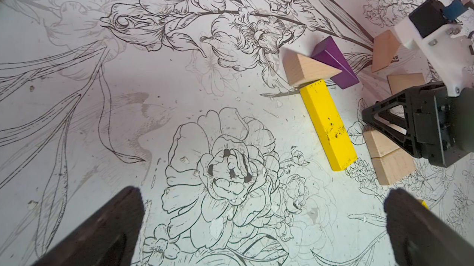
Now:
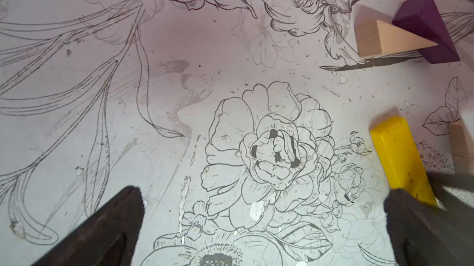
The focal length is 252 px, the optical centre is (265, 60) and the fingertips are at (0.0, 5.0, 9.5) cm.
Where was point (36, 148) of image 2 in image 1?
out of view
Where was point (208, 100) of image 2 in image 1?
[167, 126]
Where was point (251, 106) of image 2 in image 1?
[205, 129]
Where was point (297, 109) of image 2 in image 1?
[245, 130]
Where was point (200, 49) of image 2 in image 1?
[159, 82]
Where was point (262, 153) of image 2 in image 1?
[218, 171]
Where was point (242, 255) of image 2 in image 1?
out of view
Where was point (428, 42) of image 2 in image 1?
[337, 70]
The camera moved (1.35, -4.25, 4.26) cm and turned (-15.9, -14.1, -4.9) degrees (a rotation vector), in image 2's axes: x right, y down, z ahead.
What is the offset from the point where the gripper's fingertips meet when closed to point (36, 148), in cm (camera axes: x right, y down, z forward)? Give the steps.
Match in image 1: out of view, so can't triangulate
Estimated depth ≈ 15.4 cm
Right of the camera ≈ -14.0 cm
Down from the camera ≈ 5.1 cm
From the fingertips = (right, down, depth) − fingertips = (-14.0, 5.1, 15.4) − (0.0, 5.0, 9.5) = (-14.0, 0.1, 5.9) cm
Would closing now pinch that exact spot? no
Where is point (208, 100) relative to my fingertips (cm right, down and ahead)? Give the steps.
Match in image 1: (167, 126)
Lens distortion: small
Corrected for the turn = (167, 126) rotated by (15.9, 14.1, 4.9) degrees = (233, 47)
Disparity in y = 47 − 100 = -53 px
Pixels from centre = 47 − 60 = -13 px
Depth = (focal length × move down − pixels from centre × move ahead) / disparity = (252 × (-4.25) − (-13) × 4.26) / (-53) = (-1071 − (-55.38)) / (-53) = -1015.62 / (-53) = 19.2 cm
Right of the camera ≈ -4.3 cm
Down from the camera ≈ 2.8 cm
From the fingertips = (right, down, depth) − fingertips = (-4.3, 2.8, 19.2) − (0.0, 5.0, 9.5) = (-4.3, -2.2, 9.7) cm
Would closing now pinch that exact spot? no
